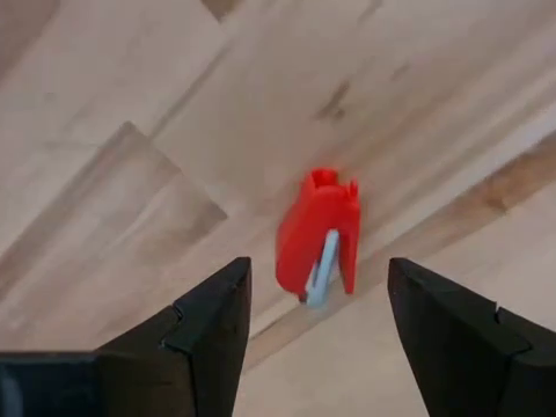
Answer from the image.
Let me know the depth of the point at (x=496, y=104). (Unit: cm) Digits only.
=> 11
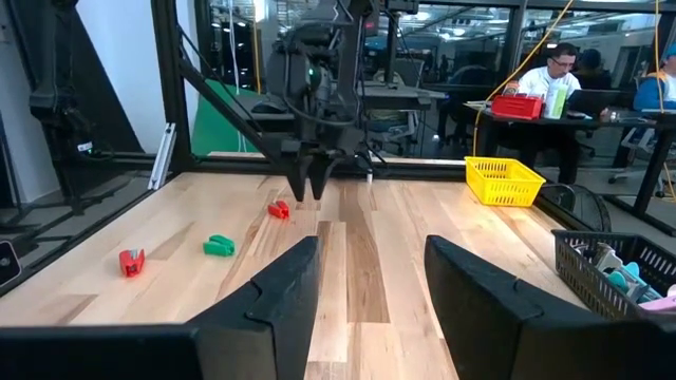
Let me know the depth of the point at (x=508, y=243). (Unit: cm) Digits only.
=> 51
